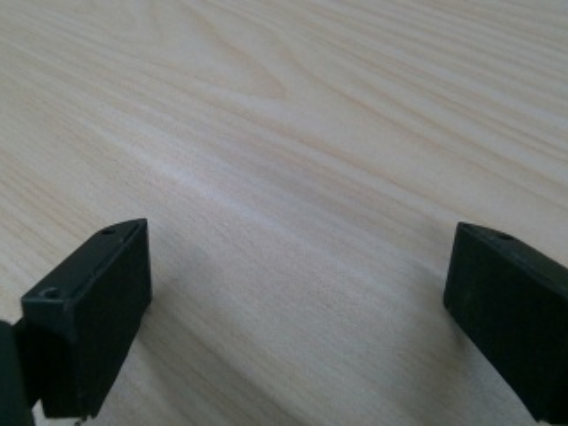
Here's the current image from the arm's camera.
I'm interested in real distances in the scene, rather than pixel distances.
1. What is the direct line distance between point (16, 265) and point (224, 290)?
~5.9 cm
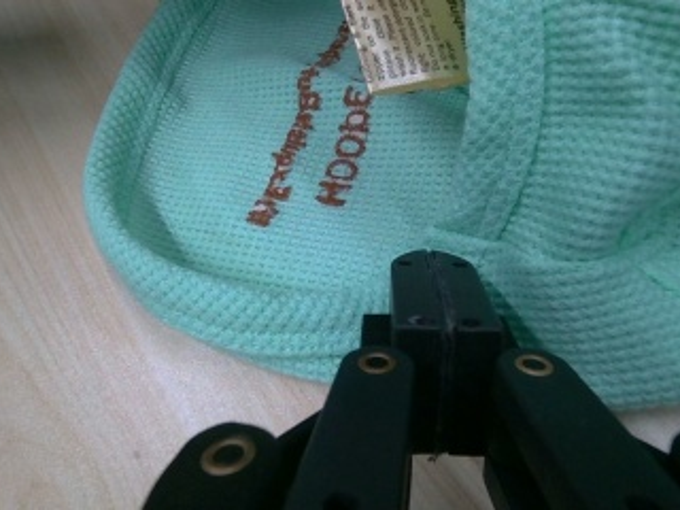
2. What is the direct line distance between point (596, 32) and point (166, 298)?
~11.3 cm
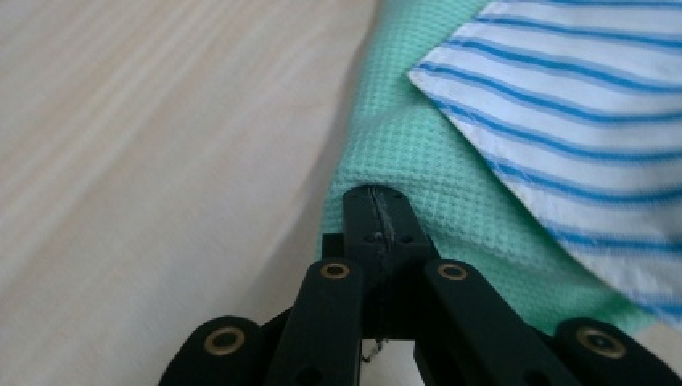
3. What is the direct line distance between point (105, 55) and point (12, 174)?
~5.2 cm
